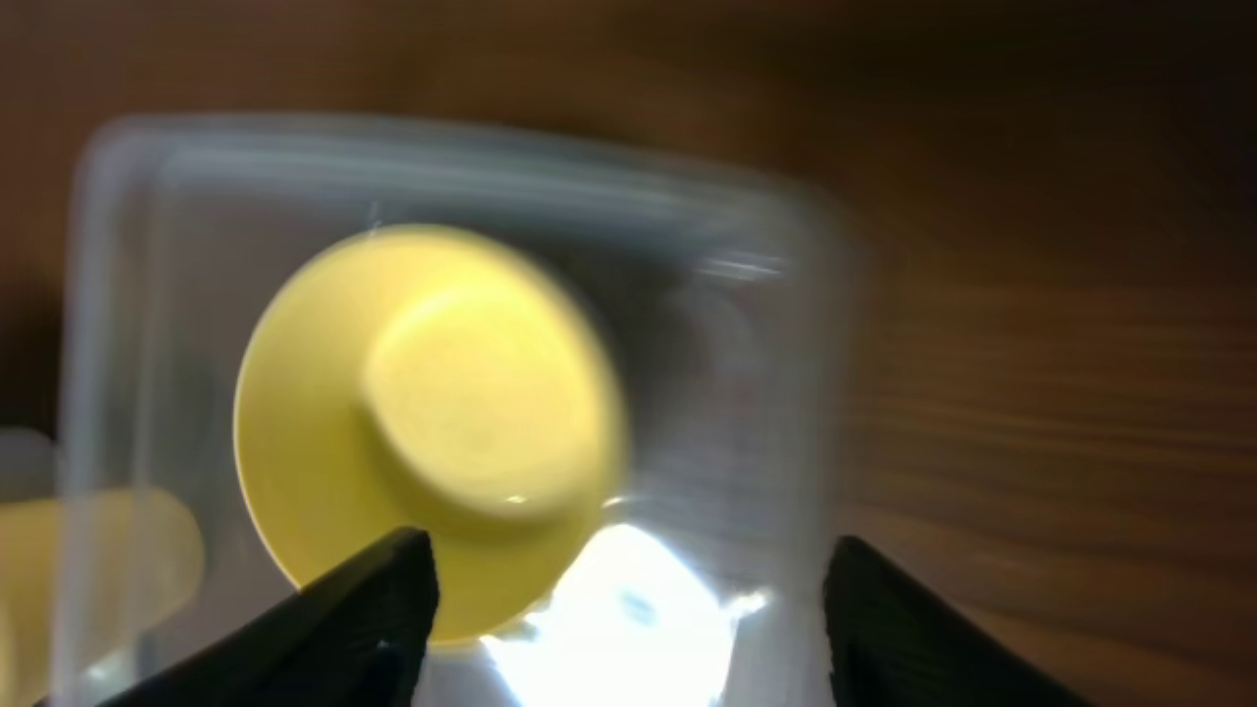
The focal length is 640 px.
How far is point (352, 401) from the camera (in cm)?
20.6
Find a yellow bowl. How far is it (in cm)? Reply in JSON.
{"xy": [429, 403], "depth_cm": 21.5}
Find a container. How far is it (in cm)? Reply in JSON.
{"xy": [688, 244], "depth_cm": 22.0}
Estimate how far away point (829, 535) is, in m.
0.215
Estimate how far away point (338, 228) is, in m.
0.254
